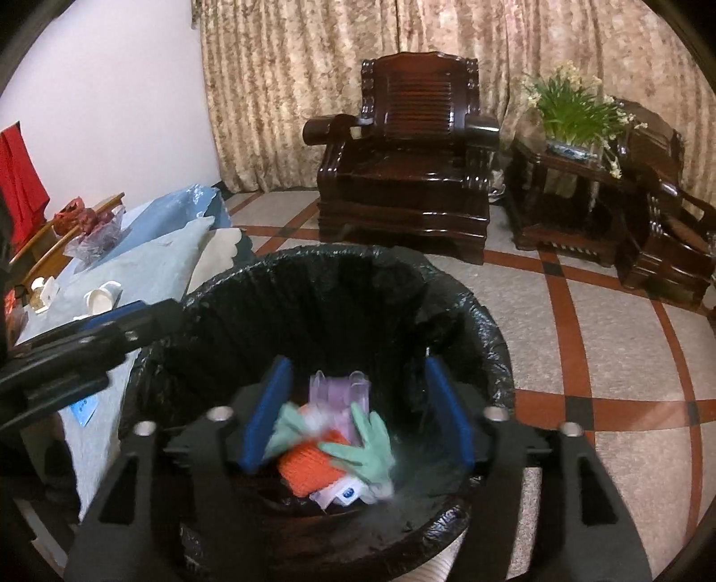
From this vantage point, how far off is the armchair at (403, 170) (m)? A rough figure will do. 1.10 metres
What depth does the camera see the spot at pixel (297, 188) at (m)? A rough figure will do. 2.12 metres
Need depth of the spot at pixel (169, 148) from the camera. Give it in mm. 1606 millimetres
